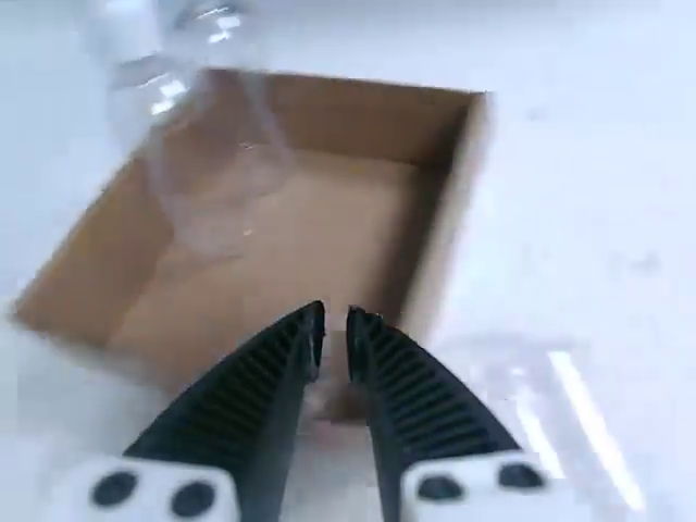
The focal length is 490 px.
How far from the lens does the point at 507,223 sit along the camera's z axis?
10.17 inches

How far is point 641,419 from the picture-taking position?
0.193 m

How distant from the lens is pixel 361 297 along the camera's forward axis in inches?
9.50

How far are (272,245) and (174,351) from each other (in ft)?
0.241

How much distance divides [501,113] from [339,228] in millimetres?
133

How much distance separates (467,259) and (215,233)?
0.453 ft

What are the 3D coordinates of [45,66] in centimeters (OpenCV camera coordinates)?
(-26.2, -16.3, 41.0)

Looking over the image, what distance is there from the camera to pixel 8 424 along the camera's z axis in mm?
223

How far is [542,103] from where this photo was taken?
0.313 metres

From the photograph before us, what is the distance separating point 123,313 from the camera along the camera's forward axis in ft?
0.814

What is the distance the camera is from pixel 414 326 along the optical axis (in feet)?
0.646

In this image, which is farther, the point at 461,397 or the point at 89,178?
the point at 89,178

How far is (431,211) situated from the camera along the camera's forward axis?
10.48 inches

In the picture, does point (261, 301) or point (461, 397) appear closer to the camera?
point (461, 397)

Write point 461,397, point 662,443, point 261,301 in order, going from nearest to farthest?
1. point 461,397
2. point 662,443
3. point 261,301

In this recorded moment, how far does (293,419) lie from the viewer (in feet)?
0.376

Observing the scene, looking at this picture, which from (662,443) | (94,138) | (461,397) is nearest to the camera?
(461,397)

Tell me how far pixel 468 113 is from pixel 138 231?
17.6cm

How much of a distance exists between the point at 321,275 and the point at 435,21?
0.804 feet

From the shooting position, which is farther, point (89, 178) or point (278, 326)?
point (89, 178)

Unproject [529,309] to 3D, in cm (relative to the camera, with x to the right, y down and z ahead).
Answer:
(7.9, 2.2, 22.7)

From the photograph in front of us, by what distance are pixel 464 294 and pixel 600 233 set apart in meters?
0.078

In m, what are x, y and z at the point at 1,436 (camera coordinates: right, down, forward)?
(-0.161, 0.079, 0.220)
